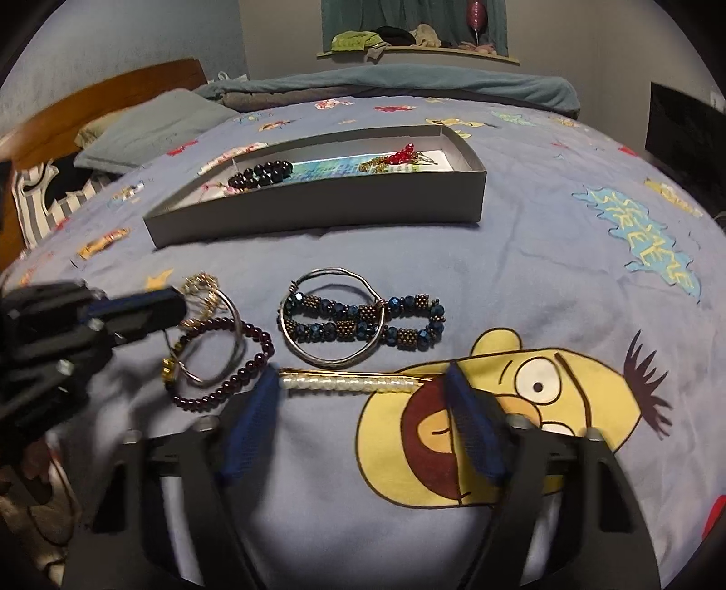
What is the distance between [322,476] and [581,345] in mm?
128

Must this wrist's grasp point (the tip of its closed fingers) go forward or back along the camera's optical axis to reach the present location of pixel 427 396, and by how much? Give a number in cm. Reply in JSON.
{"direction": "back", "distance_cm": 2.5}

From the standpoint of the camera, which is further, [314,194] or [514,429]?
[314,194]

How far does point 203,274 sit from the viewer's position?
17.1 centimetres

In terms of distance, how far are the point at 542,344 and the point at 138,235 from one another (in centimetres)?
41.3

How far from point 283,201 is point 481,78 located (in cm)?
117.4

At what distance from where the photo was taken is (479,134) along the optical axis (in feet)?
1.26

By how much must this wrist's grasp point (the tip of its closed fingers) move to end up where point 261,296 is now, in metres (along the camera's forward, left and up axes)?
(0.022, 0.056, 0.037)

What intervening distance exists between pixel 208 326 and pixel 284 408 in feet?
0.23

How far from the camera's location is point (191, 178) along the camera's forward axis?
15.75 inches

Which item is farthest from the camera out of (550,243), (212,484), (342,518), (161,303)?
(550,243)

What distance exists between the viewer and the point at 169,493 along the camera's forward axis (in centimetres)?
8.3

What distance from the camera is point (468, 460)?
8.5cm

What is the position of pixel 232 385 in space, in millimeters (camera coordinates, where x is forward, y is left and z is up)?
(119, 61, -42)

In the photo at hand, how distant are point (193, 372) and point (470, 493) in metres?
0.14

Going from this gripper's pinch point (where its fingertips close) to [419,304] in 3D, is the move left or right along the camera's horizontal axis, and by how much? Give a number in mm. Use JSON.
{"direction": "right", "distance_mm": 27}

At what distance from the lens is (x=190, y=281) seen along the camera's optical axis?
0.17 meters

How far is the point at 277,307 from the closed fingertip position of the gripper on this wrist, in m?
0.06

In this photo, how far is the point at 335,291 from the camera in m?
0.14

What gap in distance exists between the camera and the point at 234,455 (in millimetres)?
64

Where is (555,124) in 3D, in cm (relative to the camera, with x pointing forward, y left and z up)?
(53.9, -56.7, 50.1)

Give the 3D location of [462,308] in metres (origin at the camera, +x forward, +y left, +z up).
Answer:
(0.125, -0.049, -0.005)

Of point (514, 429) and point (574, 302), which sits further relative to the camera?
point (574, 302)

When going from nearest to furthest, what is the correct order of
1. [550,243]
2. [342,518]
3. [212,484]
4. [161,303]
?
[212,484] → [342,518] → [161,303] → [550,243]

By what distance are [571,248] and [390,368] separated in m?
0.15

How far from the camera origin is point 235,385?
11.9 cm

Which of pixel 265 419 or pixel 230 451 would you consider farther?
pixel 265 419
